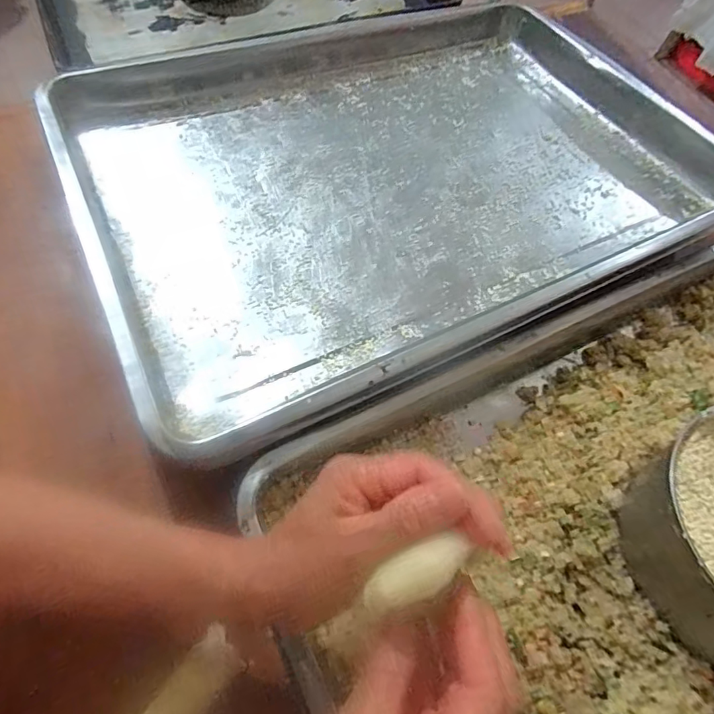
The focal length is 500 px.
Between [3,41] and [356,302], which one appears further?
[3,41]

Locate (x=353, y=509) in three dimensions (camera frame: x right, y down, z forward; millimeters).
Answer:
(-3, 67, 230)

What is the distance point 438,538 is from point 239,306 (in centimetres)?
25.6

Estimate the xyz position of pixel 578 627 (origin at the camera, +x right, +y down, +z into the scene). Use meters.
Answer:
(0.131, 0.160, 0.326)

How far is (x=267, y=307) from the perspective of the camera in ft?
1.35

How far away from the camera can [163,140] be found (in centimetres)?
46.6

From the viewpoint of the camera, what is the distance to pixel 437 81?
591mm

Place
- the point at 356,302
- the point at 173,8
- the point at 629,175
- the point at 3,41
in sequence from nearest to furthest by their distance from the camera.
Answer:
the point at 356,302 → the point at 629,175 → the point at 173,8 → the point at 3,41

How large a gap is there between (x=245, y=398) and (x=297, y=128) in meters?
0.31

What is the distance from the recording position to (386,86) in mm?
568

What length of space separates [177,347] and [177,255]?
89 millimetres

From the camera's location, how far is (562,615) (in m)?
0.33

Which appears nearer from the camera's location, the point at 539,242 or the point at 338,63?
the point at 539,242

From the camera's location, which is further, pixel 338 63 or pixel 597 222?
pixel 338 63

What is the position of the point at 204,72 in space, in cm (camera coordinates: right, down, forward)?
(-15.7, -29.3, 48.2)

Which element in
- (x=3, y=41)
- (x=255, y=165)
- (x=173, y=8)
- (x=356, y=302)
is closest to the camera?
(x=356, y=302)

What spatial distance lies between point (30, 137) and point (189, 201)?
232 millimetres

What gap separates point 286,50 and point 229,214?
0.22 metres

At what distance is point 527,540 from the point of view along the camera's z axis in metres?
0.35

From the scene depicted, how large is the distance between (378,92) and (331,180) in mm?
158

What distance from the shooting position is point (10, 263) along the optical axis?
431 mm

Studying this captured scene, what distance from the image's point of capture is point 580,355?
1.532 ft

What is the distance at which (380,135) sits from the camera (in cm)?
53.1
